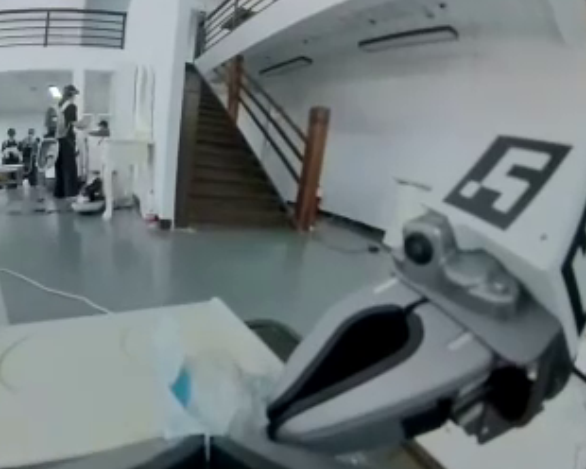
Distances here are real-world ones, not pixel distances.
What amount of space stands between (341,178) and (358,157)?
0.386 metres

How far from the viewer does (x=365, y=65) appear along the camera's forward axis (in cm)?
393.3

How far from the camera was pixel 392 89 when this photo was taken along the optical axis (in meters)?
3.721

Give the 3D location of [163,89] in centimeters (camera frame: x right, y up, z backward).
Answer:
(-112.5, 144.1, -250.5)

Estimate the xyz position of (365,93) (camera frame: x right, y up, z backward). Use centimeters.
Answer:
(103.4, 189.8, -399.8)

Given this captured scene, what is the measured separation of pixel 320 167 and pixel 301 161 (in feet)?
0.717

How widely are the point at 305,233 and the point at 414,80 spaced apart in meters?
2.325

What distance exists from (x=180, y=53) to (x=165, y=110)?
0.522 m

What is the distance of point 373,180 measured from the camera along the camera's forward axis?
396.2cm

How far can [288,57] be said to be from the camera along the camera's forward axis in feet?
14.261

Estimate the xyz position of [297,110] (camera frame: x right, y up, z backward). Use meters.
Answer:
(0.143, 2.066, -4.923)

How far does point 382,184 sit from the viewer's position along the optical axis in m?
3.867

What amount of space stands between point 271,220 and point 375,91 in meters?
2.257

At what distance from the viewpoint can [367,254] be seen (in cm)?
299.0

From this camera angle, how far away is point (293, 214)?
11.552 ft

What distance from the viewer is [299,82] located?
4787 mm

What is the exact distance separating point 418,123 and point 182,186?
9.181 ft

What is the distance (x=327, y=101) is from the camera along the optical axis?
14.621 ft
